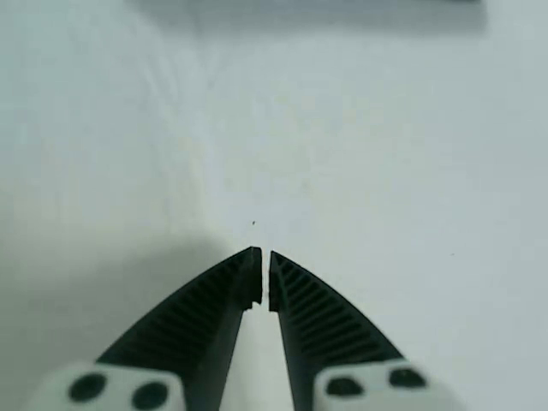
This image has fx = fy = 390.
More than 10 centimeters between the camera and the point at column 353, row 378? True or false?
False.
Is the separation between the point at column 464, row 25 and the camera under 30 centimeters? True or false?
True.
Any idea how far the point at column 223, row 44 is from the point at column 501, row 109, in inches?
5.2 inches.
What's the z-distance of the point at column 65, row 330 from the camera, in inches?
4.9 inches.
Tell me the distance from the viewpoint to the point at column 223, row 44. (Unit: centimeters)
15.3 centimeters.
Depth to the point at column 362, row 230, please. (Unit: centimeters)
15.6 centimeters.
